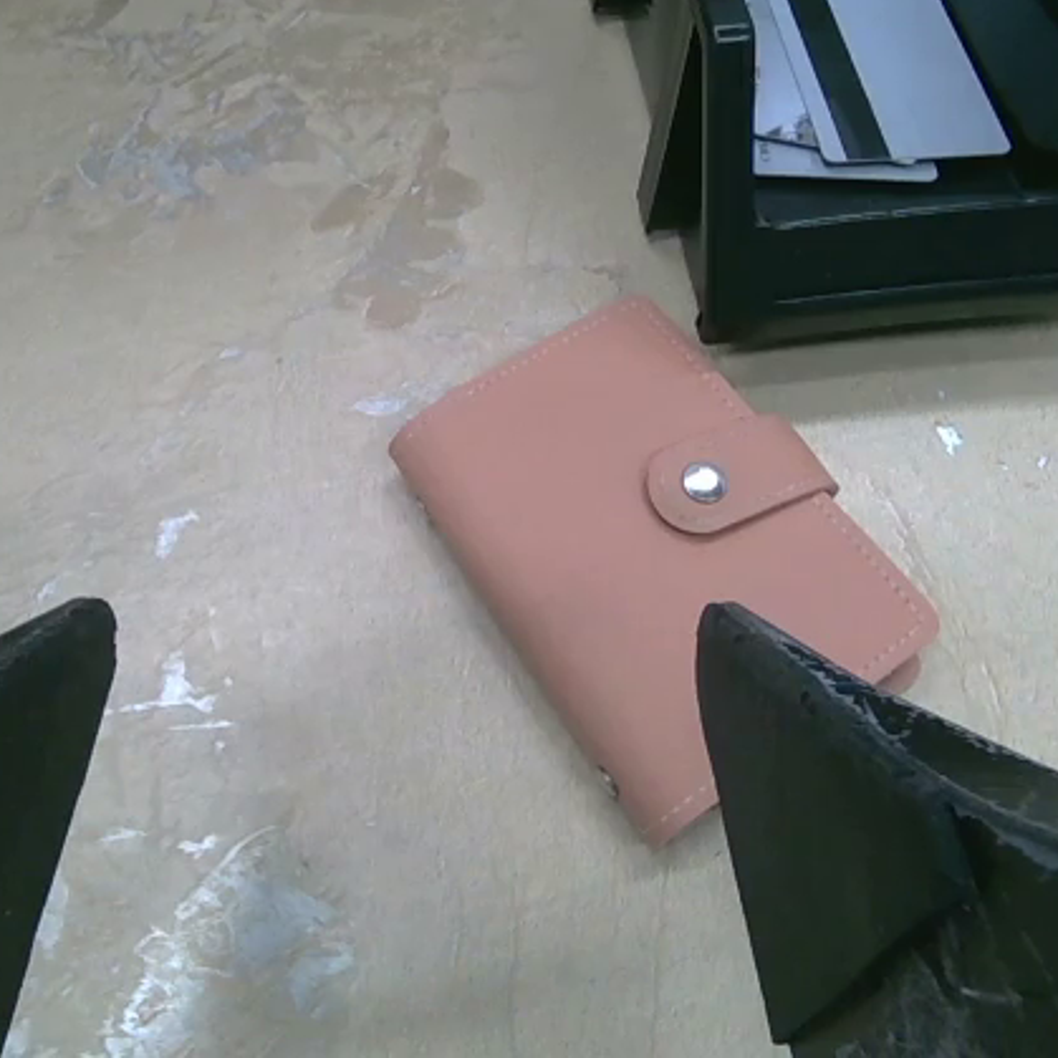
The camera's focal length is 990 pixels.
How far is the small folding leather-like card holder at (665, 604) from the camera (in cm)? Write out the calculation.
True span ≈ 7.9 cm
Edges: (514, 646), (808, 449)
Span in pixels = √((808 − 514)² + (646 − 449)²) = 354 px
Distance = focal length × true span / span in pixels = 990 × 7.9 / 354 = 22.1 cm
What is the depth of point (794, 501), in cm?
21.5
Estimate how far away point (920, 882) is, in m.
0.079
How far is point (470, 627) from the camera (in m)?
0.223
